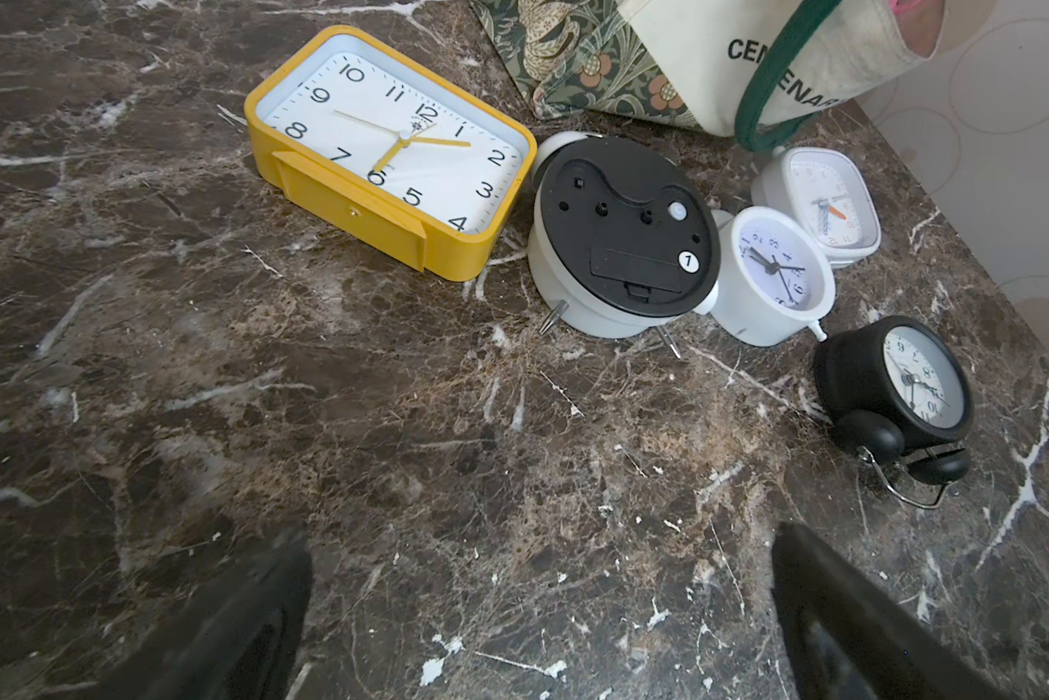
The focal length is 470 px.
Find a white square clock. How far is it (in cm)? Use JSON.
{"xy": [822, 203], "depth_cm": 37.9}
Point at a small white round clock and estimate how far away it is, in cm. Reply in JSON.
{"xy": [776, 273], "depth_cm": 33.4}
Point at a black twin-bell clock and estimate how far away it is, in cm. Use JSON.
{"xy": [902, 388], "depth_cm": 30.4}
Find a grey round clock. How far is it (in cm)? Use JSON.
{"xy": [626, 238], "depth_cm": 27.3}
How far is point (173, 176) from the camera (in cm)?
25.6
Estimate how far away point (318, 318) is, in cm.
24.8
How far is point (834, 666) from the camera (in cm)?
8.0
